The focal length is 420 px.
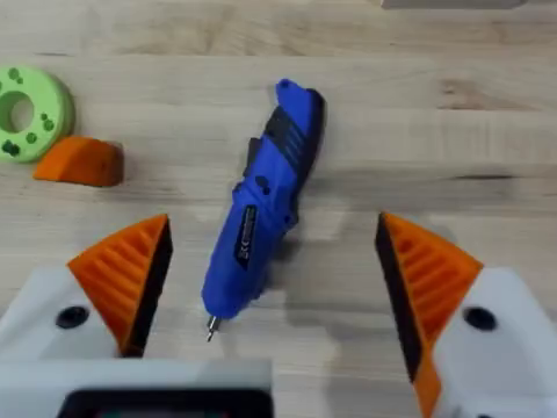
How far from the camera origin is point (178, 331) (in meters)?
0.381

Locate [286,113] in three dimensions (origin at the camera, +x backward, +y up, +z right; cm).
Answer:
(-34.2, 7.8, 0.6)

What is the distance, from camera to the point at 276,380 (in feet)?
1.239

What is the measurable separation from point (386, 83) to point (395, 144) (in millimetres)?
54

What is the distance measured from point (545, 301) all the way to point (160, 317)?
332 mm

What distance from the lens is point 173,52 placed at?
0.381 metres

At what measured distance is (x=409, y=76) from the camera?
14.63 inches

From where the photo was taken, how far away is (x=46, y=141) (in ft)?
1.200

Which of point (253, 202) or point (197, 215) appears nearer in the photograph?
point (253, 202)

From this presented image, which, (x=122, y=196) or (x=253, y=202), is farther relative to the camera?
(x=122, y=196)

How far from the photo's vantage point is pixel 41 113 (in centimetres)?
36.6

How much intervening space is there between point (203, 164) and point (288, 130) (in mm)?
88

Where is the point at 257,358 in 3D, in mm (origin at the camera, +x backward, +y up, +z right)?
(-379, -133, -19)

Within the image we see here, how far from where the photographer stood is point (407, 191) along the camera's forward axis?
1.219 feet

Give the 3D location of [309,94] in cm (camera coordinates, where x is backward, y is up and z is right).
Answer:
(-34.0, 9.2, 2.5)

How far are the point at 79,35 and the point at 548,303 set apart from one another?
1.565ft

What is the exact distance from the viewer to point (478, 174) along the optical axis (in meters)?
0.369

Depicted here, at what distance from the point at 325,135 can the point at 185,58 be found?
0.145 m

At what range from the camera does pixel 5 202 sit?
0.389 m

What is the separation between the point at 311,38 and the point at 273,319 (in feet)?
0.825
